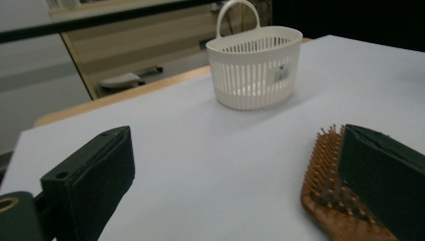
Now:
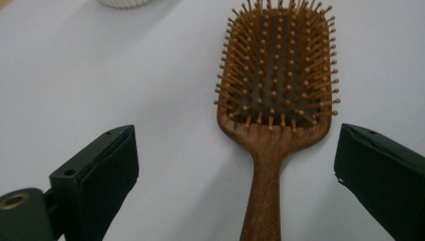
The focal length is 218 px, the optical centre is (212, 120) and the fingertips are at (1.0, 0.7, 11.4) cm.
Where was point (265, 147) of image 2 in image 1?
[343, 230]
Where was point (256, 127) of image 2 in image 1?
[334, 212]
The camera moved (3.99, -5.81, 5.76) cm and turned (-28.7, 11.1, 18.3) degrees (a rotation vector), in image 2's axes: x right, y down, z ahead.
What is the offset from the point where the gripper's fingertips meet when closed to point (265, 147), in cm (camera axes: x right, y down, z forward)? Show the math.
Same point in image 1: (343, 230)
Lens distortion: small
With the camera's turn undone = (343, 230) rotated by (28.7, -11.1, -18.3) degrees = (292, 78)
Disparity in y = 78 - 147 = -69 px
Pixels from centre = 78 - 120 = -42 px
Depth = (focal length * move down - pixels from centre * move ahead) / disparity = (218 * (-5.81) - (-42) * 5.76) / (-69) = (-1266.58 - (-241.92)) / (-69) = -1024.66 / (-69) = 14.9 cm
Right of the camera = (x - centre x) * depth / focal length = (265 - 212) * 14.9 / 218 = 3.6 cm
Down from the camera = (y - centre y) * depth / focal length = (147 - 120) * 14.9 / 218 = 1.8 cm
Offset = (right, down, depth) - fingertips = (3.6, 1.8, 14.9) - (1.0, 0.7, 11.4) = (2.6, 1.1, 3.5) cm
If I closed now, would that point be between the fingertips? no
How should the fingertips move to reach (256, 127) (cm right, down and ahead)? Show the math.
Same point in image 1: (334, 212)
Lens distortion: small
With the camera's turn undone = (334, 212) rotated by (28.7, -11.1, -18.3) degrees = (283, 65)
Disparity in y = 65 - 127 = -62 px
Pixels from centre = 65 - 120 = -55 px
Depth = (focal length * move down - pixels from centre * move ahead) / disparity = (218 * (-5.81) - (-55) * 5.76) / (-62) = (-1266.58 - (-316.8)) / (-62) = -949.78 / (-62) = 15.3 cm
Right of the camera = (x - centre x) * depth / focal length = (256 - 212) * 15.3 / 218 = 3.1 cm
Down from the camera = (y - centre y) * depth / focal length = (127 - 120) * 15.3 / 218 = 0.5 cm
Offset = (right, down, depth) - fingertips = (3.1, 0.5, 15.3) - (1.0, 0.7, 11.4) = (2.1, -0.2, 3.9) cm
If I closed now, would that point be between the fingertips? no
